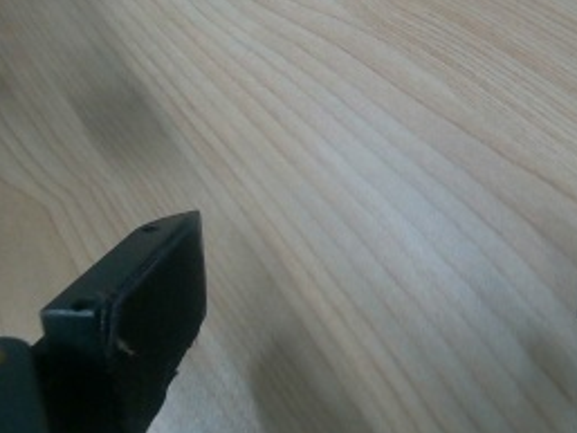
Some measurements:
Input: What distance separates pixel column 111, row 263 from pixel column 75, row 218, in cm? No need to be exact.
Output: 8 centimeters
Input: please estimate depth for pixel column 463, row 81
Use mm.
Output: 151 millimeters
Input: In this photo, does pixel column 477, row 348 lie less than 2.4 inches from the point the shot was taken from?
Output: no
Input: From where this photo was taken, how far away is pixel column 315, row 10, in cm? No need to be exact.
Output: 18 centimeters
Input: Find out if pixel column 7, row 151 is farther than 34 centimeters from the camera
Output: no
